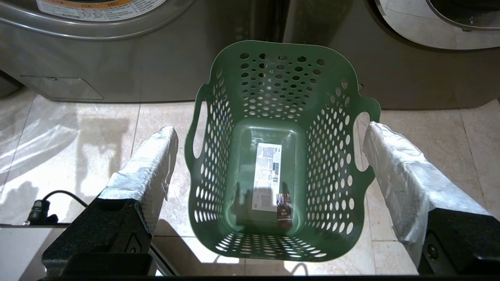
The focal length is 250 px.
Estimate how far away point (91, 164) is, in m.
0.720
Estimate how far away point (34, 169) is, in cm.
71.3
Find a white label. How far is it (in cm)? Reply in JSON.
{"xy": [266, 176], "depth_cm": 72.1}
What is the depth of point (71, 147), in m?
0.735
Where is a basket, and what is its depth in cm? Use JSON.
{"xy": [336, 117], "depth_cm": 53.1}
